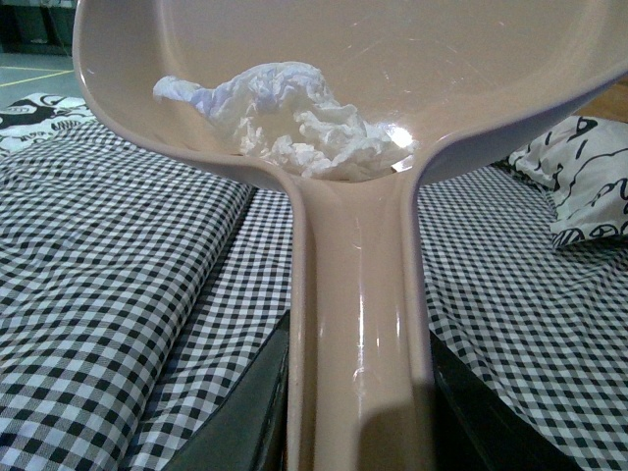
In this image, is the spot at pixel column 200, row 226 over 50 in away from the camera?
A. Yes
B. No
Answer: B.
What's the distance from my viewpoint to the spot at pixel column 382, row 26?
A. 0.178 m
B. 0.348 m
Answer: A.
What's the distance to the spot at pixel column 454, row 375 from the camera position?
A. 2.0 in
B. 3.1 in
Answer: B.
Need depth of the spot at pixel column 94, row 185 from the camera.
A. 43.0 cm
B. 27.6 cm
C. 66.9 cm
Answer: C.
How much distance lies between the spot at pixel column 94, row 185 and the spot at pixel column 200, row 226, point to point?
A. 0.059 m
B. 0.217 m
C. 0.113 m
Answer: B.
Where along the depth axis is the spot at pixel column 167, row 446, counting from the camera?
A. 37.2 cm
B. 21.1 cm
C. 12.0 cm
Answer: A.
